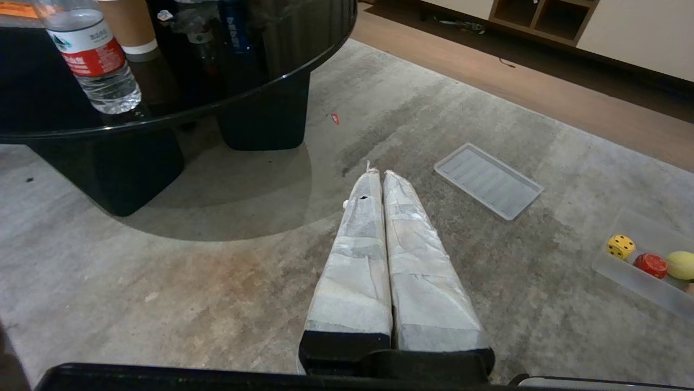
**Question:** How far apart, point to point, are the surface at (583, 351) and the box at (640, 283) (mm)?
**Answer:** Approximately 240 millimetres.

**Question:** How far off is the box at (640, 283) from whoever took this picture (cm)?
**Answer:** Approximately 79.8 centimetres.

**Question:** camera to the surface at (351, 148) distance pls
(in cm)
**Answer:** Approximately 111.1 centimetres.

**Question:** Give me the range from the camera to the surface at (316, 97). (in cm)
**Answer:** Approximately 129.8 centimetres.

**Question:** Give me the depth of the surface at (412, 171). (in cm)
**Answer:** Approximately 104.7 centimetres.

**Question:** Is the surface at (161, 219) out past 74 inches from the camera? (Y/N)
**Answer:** N.

